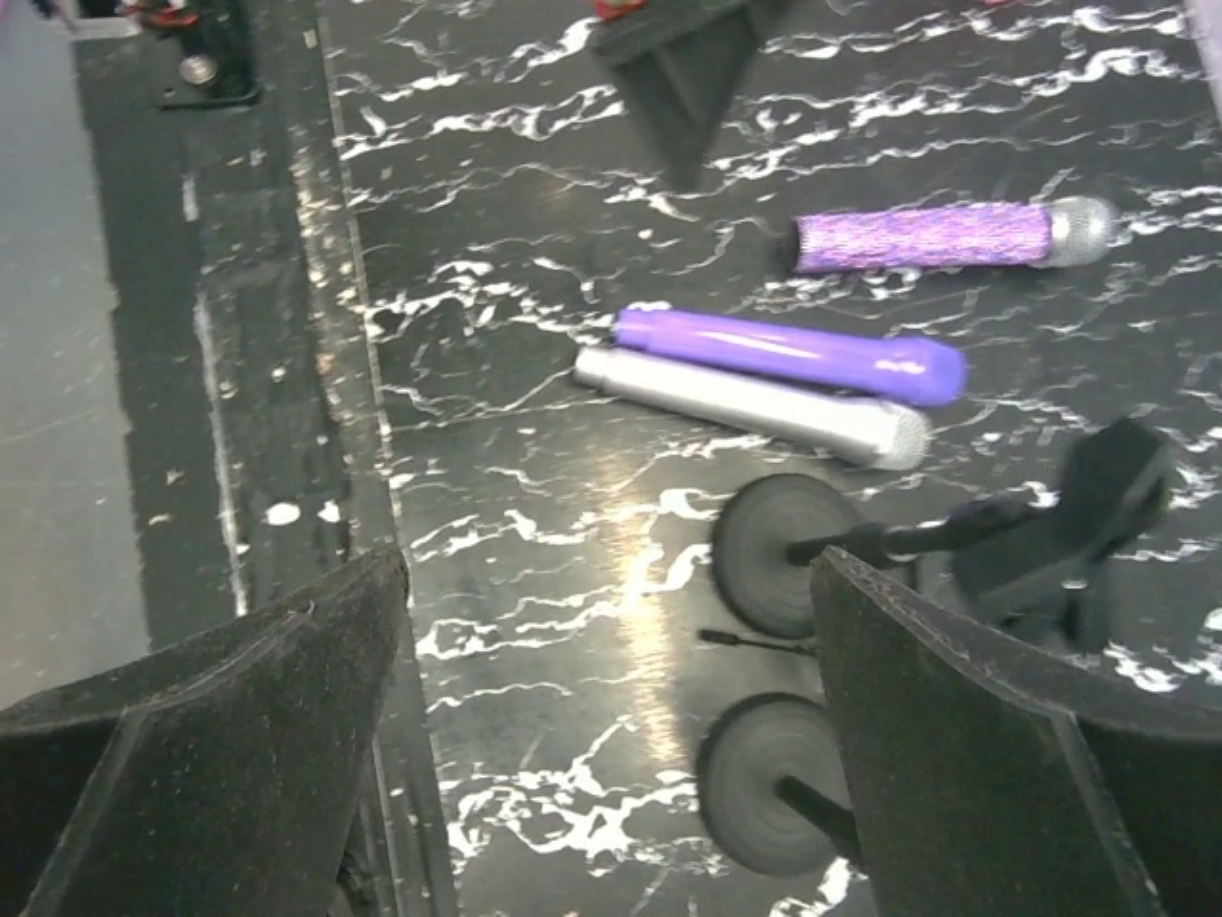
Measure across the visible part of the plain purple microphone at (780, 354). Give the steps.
True size: about 23.6 cm
Edge pixels: (615, 334), (965, 377)
Apparent size = sqrt((965 - 615)^2 + (377 - 334)^2) = 353 px
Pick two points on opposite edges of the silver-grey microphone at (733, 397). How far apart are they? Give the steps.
True size: about 23.3 cm
Edge pixels: (578, 359), (926, 446)
Apparent size = sqrt((926 - 578)^2 + (446 - 359)^2) = 359 px
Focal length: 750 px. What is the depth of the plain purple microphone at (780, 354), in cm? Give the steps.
Depth = focal length * true size / apparent size = 750 * 23.6 / 353 = 50.1 cm
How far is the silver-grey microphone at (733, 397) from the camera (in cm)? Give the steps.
Depth = focal length * true size / apparent size = 750 * 23.3 / 359 = 48.7 cm
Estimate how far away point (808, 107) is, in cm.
56.1
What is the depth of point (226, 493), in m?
0.463
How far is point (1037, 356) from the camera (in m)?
0.556
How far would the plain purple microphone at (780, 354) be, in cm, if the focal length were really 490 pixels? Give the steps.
Depth = focal length * true size / apparent size = 490 * 23.6 / 353 = 32.8 cm
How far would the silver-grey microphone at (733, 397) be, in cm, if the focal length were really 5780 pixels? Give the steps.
Depth = focal length * true size / apparent size = 5780 * 23.3 / 359 = 375.1 cm
